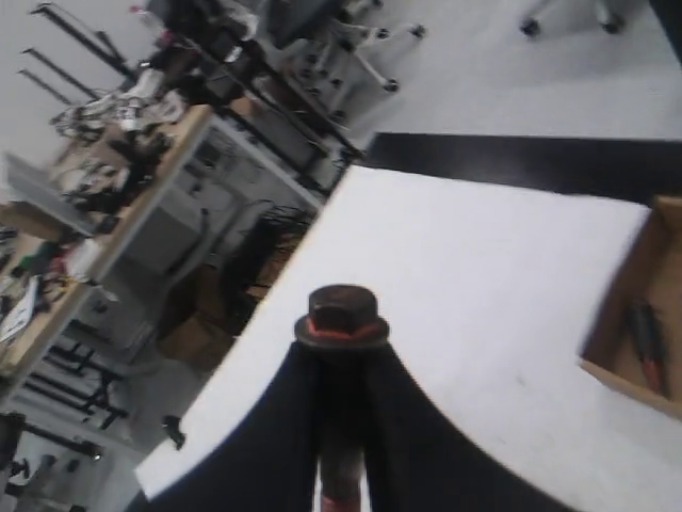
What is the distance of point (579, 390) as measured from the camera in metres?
0.43

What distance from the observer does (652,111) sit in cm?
139.7

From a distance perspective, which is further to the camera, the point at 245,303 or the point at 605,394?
the point at 245,303

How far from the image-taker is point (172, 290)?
2432 mm

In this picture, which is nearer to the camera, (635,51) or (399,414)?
(399,414)

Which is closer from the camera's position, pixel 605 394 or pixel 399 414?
pixel 399 414

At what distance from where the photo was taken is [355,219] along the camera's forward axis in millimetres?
806

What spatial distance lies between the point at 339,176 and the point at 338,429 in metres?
2.29

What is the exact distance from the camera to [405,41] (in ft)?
8.87

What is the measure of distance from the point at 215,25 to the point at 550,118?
125.4 centimetres

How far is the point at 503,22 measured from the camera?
214.9 cm

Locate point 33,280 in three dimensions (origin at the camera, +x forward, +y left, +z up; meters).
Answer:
(2.099, 1.226, -0.191)

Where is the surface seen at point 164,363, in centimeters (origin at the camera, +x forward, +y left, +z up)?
(261.4, 88.0, -65.2)

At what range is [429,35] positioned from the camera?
2544 mm

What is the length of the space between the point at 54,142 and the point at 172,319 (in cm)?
211.5

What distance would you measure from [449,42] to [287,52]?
75.9 cm

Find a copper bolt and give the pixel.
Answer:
(341, 318)

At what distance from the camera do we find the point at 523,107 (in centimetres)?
177.0
